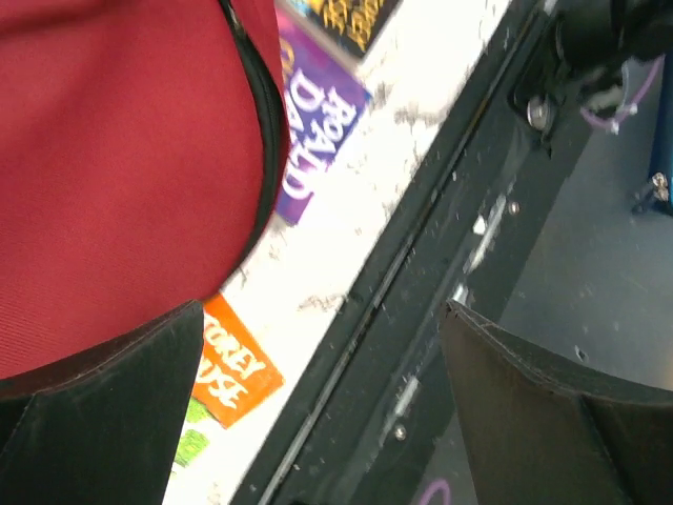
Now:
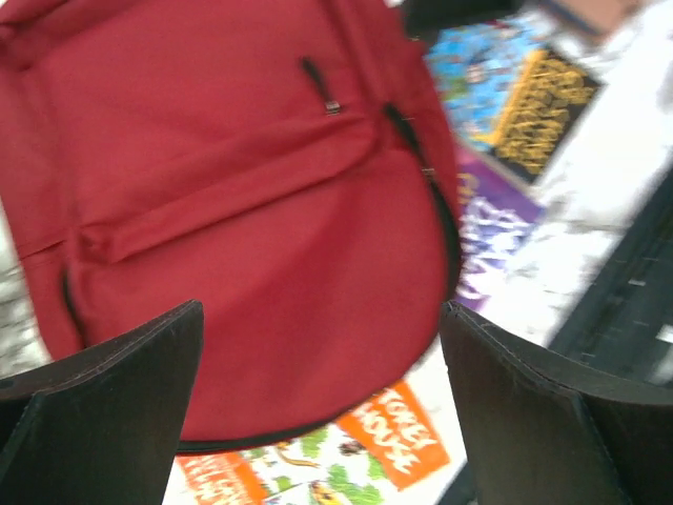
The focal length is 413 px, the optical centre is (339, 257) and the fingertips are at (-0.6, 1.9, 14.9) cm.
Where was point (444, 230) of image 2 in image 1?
[261, 106]
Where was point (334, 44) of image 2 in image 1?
out of view
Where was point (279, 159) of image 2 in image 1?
out of view
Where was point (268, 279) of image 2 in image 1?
out of view
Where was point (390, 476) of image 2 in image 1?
[215, 414]
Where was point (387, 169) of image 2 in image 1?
[177, 11]
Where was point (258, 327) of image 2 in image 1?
out of view
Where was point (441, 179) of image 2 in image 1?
[257, 34]
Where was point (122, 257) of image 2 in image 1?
out of view
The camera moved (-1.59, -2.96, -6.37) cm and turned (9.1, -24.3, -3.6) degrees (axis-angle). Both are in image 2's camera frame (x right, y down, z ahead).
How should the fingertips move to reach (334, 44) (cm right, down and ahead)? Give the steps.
Same point in image 1: out of view, so can't triangulate
Estimated depth ≈ 32.1 cm
Right of the camera ≈ -0.3 cm
Down from the camera ≈ -16.7 cm
From the fingertips = (right, down, depth) − fingertips = (-0.3, -16.7, 32.1) − (-0.6, 1.9, 14.9) = (0.3, -18.6, 17.2) cm
Between the fingers? no
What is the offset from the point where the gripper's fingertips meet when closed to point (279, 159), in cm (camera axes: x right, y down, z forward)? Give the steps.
Same point in image 1: out of view, so can't triangulate
Estimated depth ≈ 30.9 cm
Right of the camera = (x − centre x) × depth ÷ focal length = (279 − 339) × 30.9 ÷ 413 = -4.5 cm
Down from the camera = (y − centre y) × depth ÷ focal length = (159 − 257) × 30.9 ÷ 413 = -7.3 cm
From the fingertips = (right, down, depth) − fingertips = (-4.5, -7.3, 30.9) − (-0.6, 1.9, 14.9) = (-3.9, -9.2, 16.0) cm
Between the fingers? no
